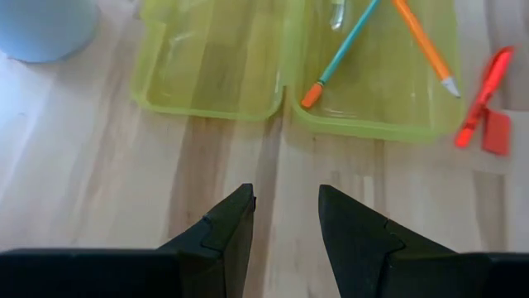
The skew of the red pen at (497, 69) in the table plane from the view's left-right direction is 57 degrees.
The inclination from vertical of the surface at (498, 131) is 89 degrees.
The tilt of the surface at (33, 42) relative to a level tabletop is 90 degrees.
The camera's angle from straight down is 18 degrees.
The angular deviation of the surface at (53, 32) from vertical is 0 degrees.
